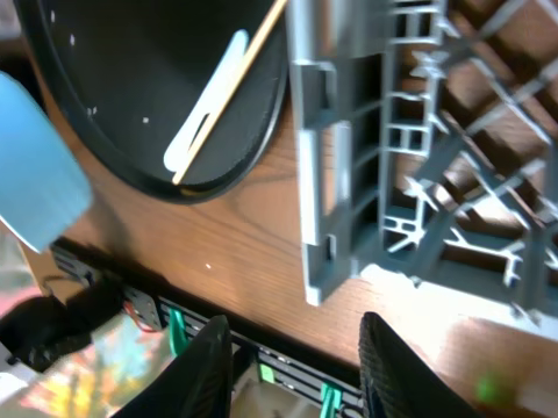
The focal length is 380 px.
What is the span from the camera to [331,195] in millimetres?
234

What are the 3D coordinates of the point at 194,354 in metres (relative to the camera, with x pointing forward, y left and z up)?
(0.078, 0.017, -0.030)

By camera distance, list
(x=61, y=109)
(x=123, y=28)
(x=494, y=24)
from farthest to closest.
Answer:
(x=61, y=109), (x=123, y=28), (x=494, y=24)

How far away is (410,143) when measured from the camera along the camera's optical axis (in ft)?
0.783

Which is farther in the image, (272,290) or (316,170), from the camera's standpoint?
(272,290)

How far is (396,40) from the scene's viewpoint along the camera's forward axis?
220 mm

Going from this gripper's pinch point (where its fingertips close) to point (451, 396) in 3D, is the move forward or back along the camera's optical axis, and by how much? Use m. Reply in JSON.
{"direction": "back", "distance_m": 0.034}

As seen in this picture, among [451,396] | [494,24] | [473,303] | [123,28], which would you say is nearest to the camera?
[451,396]

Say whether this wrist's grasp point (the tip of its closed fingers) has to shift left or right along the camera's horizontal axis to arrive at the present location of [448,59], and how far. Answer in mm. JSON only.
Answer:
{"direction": "right", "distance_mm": 64}

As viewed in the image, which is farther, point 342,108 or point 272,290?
point 272,290

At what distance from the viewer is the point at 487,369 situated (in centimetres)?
29.5

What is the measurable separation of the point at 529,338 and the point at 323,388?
20.8 centimetres

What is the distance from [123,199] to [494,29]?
1.481 ft

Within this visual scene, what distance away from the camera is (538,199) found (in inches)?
8.71

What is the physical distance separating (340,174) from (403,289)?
106mm

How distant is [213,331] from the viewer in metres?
0.090

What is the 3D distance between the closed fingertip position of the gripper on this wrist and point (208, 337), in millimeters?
22

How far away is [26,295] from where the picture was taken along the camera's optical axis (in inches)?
41.31

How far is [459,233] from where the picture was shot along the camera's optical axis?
0.805 feet

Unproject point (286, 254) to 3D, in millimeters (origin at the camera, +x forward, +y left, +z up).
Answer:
(372, -8, -45)

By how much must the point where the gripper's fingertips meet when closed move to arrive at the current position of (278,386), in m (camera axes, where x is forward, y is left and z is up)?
(0.353, 0.005, -0.176)

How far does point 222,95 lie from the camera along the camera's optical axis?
1.049 ft

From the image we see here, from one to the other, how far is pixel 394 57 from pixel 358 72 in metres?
0.033

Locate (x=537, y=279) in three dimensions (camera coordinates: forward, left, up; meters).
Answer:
(0.177, -0.127, -0.034)

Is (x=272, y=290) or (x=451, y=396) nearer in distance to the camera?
(x=451, y=396)

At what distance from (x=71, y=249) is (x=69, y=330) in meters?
0.192

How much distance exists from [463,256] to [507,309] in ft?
0.150
